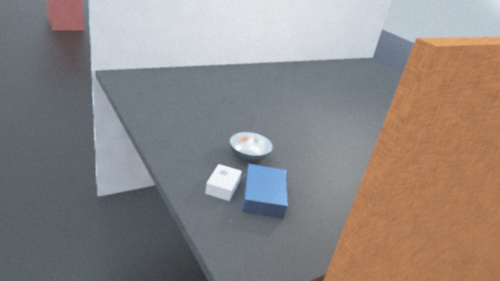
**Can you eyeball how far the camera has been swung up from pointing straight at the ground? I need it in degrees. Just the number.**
60

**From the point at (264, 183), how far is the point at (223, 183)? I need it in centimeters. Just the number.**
10.5

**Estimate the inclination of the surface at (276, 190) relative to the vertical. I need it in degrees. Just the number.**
90

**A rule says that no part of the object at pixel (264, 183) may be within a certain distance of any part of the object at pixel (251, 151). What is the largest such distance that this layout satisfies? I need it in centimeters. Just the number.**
4.1

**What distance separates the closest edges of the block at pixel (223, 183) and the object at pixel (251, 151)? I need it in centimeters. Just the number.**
7.0

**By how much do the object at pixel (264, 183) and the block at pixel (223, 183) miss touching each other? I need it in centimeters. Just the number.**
1.7

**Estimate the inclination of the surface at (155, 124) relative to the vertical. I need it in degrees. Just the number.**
90

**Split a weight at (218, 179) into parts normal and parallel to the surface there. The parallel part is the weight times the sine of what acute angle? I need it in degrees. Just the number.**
1

